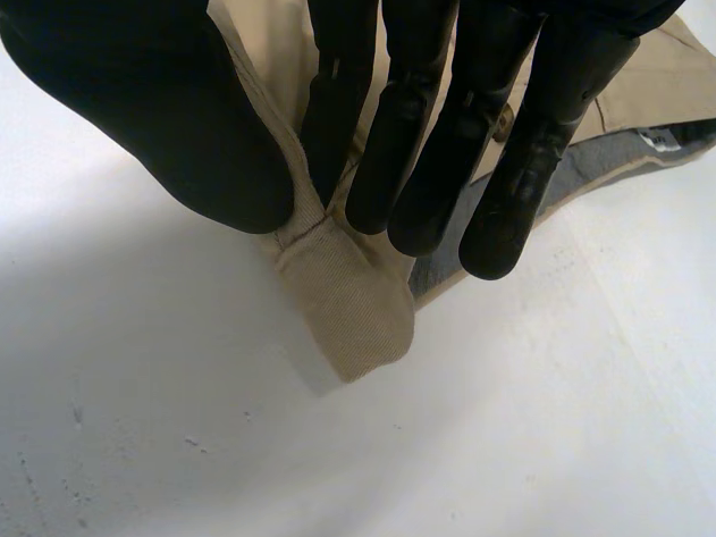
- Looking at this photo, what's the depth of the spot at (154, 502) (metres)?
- Approximately 0.125 metres.
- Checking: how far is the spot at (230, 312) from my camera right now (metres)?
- The depth is 0.148 metres.
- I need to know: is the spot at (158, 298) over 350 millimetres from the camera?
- no
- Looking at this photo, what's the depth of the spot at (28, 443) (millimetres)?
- Depth: 118 millimetres.
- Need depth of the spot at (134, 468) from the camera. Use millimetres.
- Somewhere near 125 millimetres.
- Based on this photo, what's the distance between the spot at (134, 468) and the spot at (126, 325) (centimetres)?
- Just about 4.1 centimetres.
